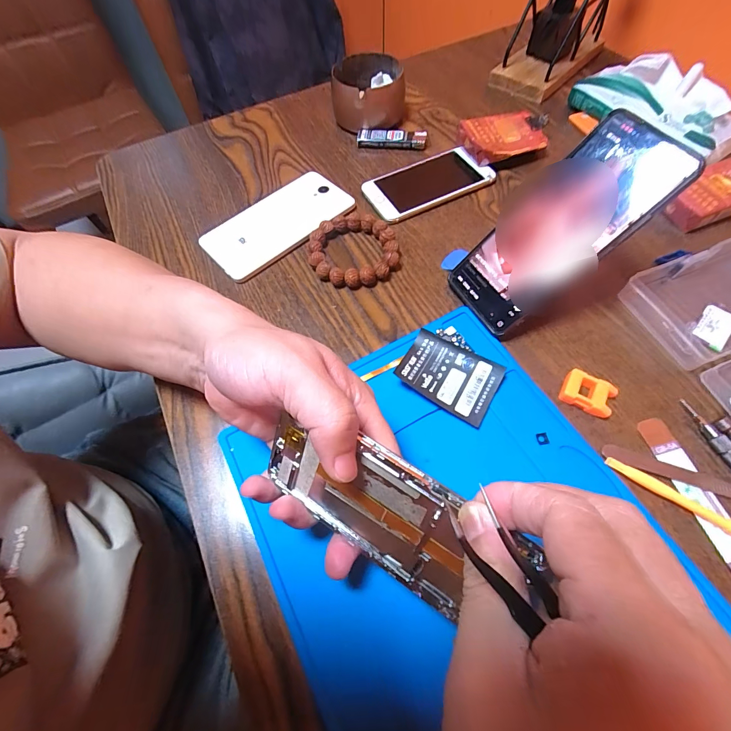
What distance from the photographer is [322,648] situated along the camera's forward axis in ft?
0.69

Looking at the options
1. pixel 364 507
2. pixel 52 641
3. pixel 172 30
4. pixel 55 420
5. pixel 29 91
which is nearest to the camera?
pixel 364 507

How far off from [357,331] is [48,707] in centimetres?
32.5

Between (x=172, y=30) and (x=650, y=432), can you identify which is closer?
(x=650, y=432)

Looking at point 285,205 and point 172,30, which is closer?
point 285,205

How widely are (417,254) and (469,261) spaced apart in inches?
2.35

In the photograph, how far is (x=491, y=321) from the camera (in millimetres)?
294

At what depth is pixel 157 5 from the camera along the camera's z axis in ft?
2.43

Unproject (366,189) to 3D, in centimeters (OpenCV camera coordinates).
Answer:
(0.1, -18.8, 38.2)

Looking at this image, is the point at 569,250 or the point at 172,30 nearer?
the point at 569,250

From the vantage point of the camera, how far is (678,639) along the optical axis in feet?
0.27

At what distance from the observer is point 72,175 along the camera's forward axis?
3.659ft

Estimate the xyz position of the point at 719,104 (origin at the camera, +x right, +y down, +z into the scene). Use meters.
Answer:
(0.360, -0.266, 0.365)

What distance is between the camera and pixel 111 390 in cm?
54.1

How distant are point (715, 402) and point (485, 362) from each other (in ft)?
0.55

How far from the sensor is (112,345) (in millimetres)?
248

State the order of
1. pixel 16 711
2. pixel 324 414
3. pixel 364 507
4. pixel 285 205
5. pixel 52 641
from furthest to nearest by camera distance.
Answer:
pixel 285 205, pixel 52 641, pixel 16 711, pixel 364 507, pixel 324 414

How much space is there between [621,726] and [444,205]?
38.6 cm

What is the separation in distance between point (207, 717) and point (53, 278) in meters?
0.42

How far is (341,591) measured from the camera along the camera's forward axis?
8.71 inches

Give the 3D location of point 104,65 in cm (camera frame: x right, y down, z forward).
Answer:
(-74.6, -85.8, 102.5)

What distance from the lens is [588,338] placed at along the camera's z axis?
29.6cm

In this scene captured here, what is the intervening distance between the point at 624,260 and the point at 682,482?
0.21 metres
